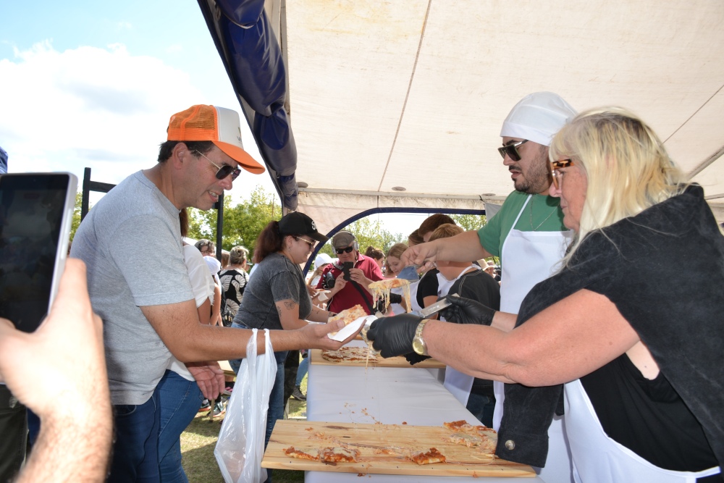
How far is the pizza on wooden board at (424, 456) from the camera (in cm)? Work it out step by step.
Edges: (409, 458), (443, 454)
Real size ≈ 12.8 cm
Apparent size = √((443 - 409)² + (458 - 454)²) = 34 px
Focal length ≈ 480 px
Depth = focal length · real size / apparent size = 480 · 12.8 / 34 = 180.7 cm
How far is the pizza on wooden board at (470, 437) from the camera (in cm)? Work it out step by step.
Edges: (443, 425), (496, 443)
Real size ≈ 23.5 cm
Apparent size = √((496 - 443)² + (443 - 425)²) = 56 px
Depth = focal length · real size / apparent size = 480 · 23.5 / 56 = 201.4 cm
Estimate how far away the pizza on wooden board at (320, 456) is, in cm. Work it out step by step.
Edges: (286, 455), (359, 455)
Real size ≈ 27.0 cm
Apparent size = 359 - 286 = 73 px
Depth = focal length · real size / apparent size = 480 · 27.0 / 73 = 177.5 cm
